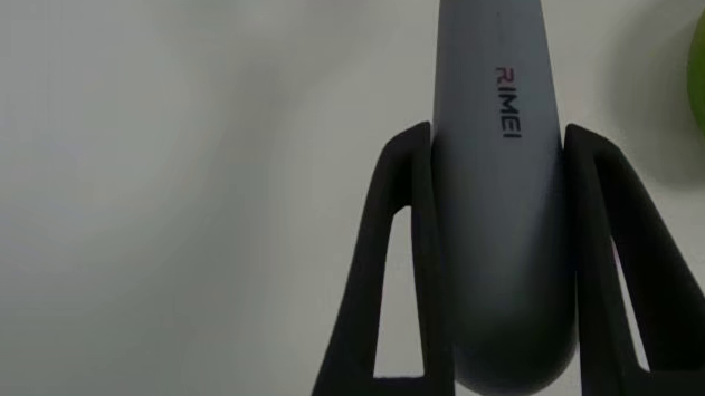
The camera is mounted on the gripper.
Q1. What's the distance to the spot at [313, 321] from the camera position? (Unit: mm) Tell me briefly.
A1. Roughly 265 mm from the viewpoint.

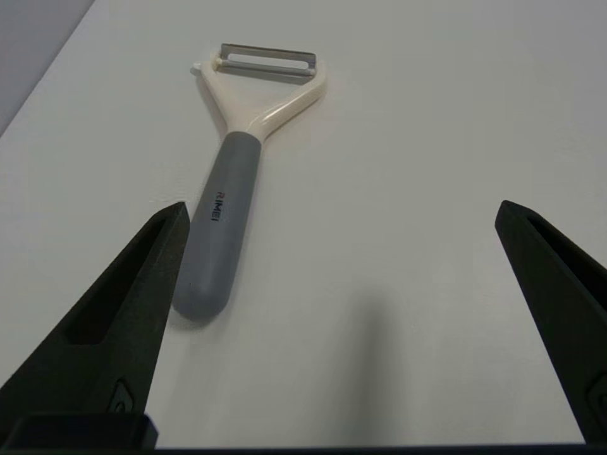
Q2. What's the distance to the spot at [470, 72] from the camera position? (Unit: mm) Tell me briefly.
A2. Roughly 233 mm from the viewpoint.

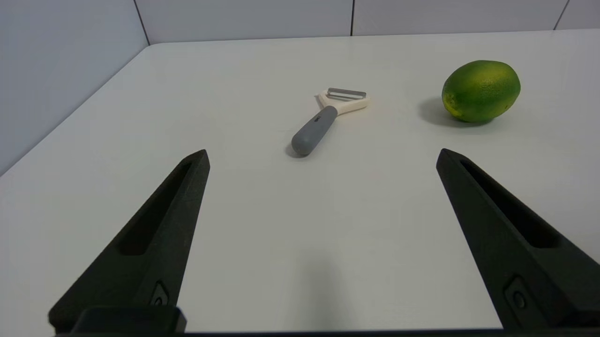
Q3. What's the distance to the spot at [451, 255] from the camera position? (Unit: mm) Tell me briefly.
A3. Roughly 213 mm from the viewpoint.

